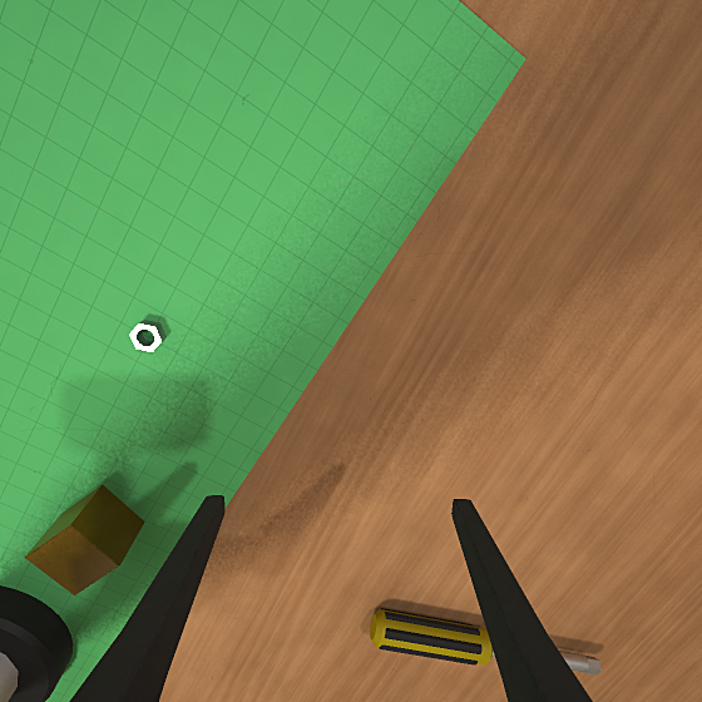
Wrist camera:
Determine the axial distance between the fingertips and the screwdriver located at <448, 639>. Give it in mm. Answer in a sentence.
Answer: The approach depth from the fingertips to the screwdriver located at <448, 639> is about 80 millimeters.
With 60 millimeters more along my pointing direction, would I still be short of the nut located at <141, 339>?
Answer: yes
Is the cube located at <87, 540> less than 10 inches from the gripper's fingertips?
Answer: yes
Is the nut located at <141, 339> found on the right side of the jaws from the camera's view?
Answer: no
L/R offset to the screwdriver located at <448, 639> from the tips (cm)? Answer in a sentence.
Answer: Taken left-right from the claw, the screwdriver located at <448, 639> is located 6.4 centimeters to the right.
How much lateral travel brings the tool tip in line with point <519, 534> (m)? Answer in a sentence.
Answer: Measured sideways from the fingers, the position of point <519, 534> is 0.106 meters to the right.
